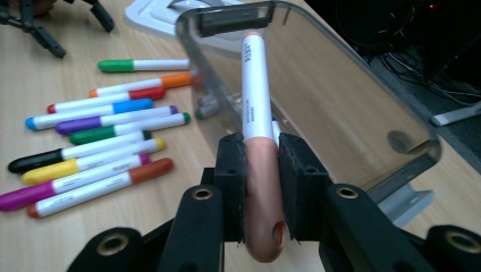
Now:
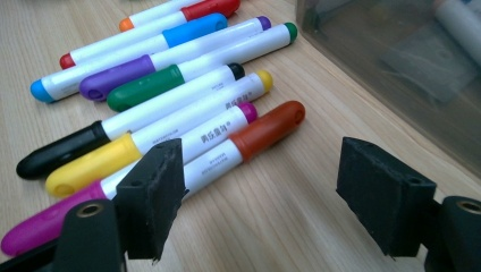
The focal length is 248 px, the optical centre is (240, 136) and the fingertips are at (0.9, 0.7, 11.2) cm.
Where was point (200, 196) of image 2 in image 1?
[104, 198]
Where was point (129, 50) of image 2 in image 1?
[90, 110]
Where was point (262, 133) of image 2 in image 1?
[144, 172]
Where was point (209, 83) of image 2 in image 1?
[128, 139]
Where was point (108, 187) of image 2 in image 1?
[56, 184]
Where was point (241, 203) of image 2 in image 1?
[124, 205]
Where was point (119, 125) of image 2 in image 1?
[71, 152]
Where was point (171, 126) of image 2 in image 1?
[100, 159]
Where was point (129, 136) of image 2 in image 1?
[75, 160]
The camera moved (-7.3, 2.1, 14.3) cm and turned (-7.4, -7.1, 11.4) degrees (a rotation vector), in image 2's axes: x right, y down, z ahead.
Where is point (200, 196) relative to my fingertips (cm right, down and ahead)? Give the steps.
Same point in image 1: (104, 198)
Lens distortion: small
With the camera's turn undone = (104, 198) rotated by (7.4, 7.1, -11.4) degrees = (155, 183)
Shift in x = 155 - 200 = -45 px
Pixels from centre = 155 - 240 = -85 px
Depth = (focal length · move right - pixels from centre · move ahead) / shift = (248 · (-7.3) - (-85) · 14.3) / (-45) = (-1810.4 - (-1215.5)) / (-45) = -594.9 / (-45) = 13.2 cm
Right of the camera = (x - centre x) · depth / focal length = (200 - 240) · 13.2 / 248 = -2.1 cm
Down from the camera = (y - centre y) · depth / focal length = (196 - 136) · 13.2 / 248 = 3.2 cm
Offset = (right, down, depth) - fingertips = (-2.1, 3.2, 13.2) - (0.9, 0.7, 11.2) = (-3.0, 2.5, 2.0) cm
Between the fingers? no
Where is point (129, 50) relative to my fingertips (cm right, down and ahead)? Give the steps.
Same point in image 1: (90, 110)
Lens distortion: small
With the camera's turn undone = (90, 110) rotated by (7.4, 7.1, -11.4) degrees = (122, 106)
Shift in y = 106 - 50 = 56 px
Pixels from centre = 106 - 136 = -30 px
Depth = (focal length · move down - pixels from centre · move ahead) / shift = (248 · 2.1 - (-30) · 14.3) / 56 = (520.8 - (-429)) / 56 = 949.8 / 56 = 17.0 cm
Right of the camera = (x - centre x) · depth / focal length = (129 - 240) · 17.0 / 248 = -7.6 cm
Down from the camera = (y - centre y) · depth / focal length = (50 - 136) · 17.0 / 248 = -5.9 cm
Offset = (right, down, depth) - fingertips = (-7.6, -5.9, 17.0) - (0.9, 0.7, 11.2) = (-8.5, -6.6, 5.8) cm
Between the fingers? no
